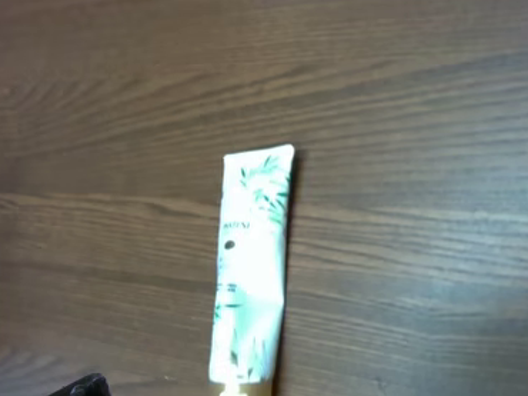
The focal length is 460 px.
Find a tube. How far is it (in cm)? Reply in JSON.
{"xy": [257, 169], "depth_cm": 37.8}
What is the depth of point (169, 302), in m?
0.42
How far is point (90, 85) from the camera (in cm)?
48.1
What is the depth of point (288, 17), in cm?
41.0
